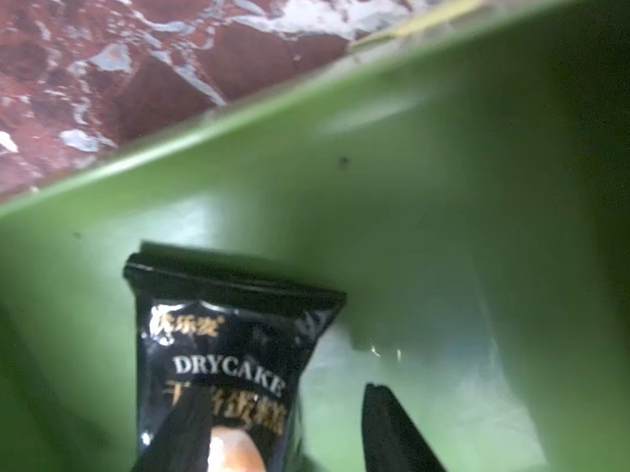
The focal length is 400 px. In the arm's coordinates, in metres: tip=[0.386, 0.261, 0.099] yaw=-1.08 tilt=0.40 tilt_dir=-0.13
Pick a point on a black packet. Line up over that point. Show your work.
Black packet: at (233, 321)
Spot straight below the gripper: (277, 373)
Error right in the image ≈ -0.012 m
Error up in the image ≈ 0.014 m
Image right, in the arm's axes = (cos(yaw), sin(yaw)) = (cos(-1.08), sin(-1.08)) = (0.471, -0.882)
Image up, in the arm's axes = (-sin(yaw), cos(yaw)) = (0.882, 0.471)
Move = error right * image right + error up * image up = -0.012 * (0.471, -0.882) + 0.014 * (0.882, 0.471) = (0.007, 0.017) m
Goal = tip + move = (0.386, 0.261) + (0.007, 0.017) = (0.393, 0.278) m
Distance to move = sqrt(0.007^2 + 0.017^2) = 0.018 m
Already lined up (within 0.02 m)? 0.018 < 0.02, so yes
